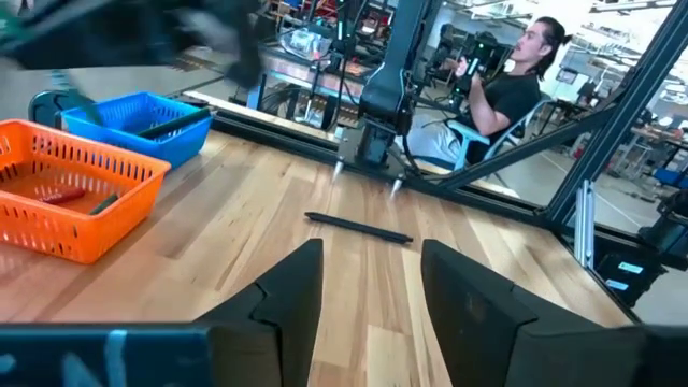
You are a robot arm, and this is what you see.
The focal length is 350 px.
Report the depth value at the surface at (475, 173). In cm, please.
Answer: ~61.4 cm
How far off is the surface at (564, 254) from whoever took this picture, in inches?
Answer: ~22.7 in
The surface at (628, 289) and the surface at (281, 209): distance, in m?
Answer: ~0.688 m
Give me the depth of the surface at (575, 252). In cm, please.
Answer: ~57.3 cm
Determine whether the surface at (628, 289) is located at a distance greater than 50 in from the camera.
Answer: No
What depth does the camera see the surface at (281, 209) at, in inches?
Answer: ~17.3 in
